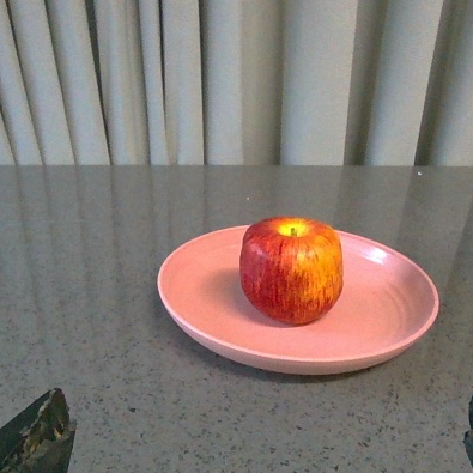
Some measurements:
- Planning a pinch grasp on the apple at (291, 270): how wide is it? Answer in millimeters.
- 68 mm
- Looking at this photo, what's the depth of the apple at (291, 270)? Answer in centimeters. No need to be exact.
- 30 cm
